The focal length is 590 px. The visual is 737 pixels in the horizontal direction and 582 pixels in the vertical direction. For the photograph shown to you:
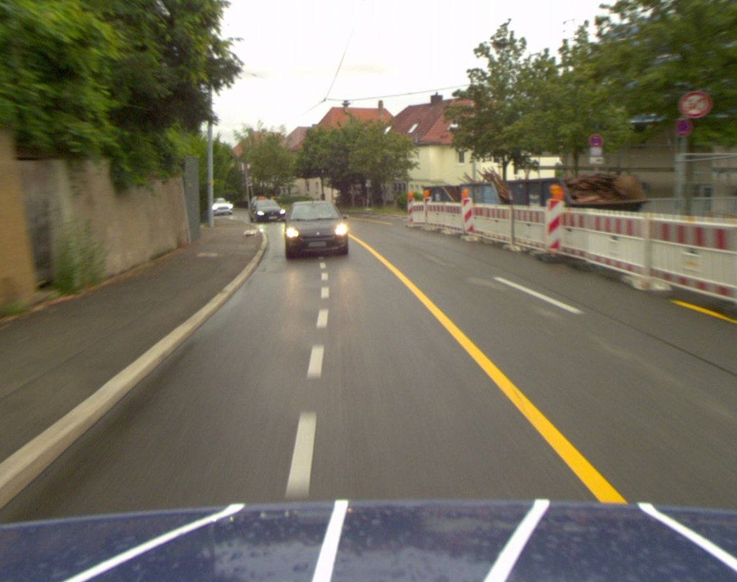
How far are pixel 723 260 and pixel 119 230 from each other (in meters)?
10.1

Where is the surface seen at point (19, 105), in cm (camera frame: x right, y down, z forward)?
(-481, -255, 765)

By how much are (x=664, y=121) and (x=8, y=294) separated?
50.1ft

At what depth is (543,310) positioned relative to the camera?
27.3 feet

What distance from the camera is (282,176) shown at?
211ft

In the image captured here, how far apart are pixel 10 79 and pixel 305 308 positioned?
17.1 feet

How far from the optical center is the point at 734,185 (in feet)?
74.7

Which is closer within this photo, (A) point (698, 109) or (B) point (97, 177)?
(B) point (97, 177)

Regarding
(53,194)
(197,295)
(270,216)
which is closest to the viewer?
(53,194)

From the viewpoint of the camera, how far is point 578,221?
11509 millimetres

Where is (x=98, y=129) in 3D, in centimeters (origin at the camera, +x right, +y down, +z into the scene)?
(-511, -303, 1059)

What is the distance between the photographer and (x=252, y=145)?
76.6m

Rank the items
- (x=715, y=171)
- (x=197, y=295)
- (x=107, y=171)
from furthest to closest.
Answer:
(x=715, y=171), (x=107, y=171), (x=197, y=295)

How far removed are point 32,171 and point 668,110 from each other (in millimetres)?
13856

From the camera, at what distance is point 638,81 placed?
40.5 feet

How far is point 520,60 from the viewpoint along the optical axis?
24.4 meters

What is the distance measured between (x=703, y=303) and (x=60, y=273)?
29.3 ft

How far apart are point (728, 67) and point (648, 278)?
7.39 meters

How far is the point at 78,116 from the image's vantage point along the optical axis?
30.8ft

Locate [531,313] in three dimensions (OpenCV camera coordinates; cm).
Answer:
(214, 24, 815)

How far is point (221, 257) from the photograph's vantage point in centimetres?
1547

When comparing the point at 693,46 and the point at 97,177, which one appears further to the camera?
the point at 693,46

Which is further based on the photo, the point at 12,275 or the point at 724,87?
the point at 724,87
